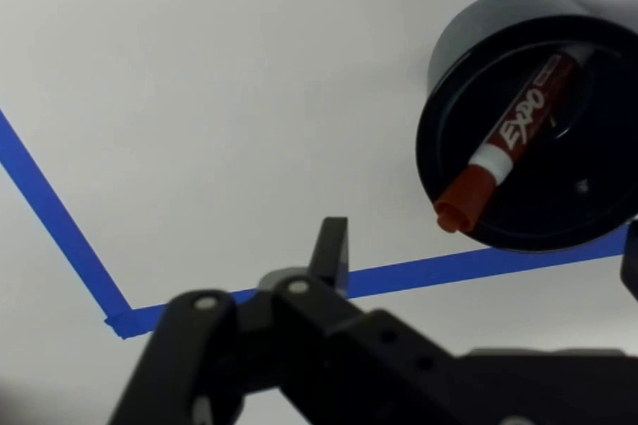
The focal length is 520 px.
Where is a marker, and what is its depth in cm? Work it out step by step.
Location: (462, 201)
Opposite edges: (496, 123), (527, 145)
Size in pixels = √((527 − 496)² + (145 − 123)²) = 38 px
Physical size ≈ 1.6 cm
Distance from the camera = focal length × physical size ÷ size in pixels = 520 × 1.6 ÷ 38 = 21.9 cm
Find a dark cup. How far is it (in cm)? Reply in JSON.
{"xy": [609, 166], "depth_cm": 22.4}
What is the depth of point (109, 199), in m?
0.346
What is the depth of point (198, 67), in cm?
29.6
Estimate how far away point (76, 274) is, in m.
0.381
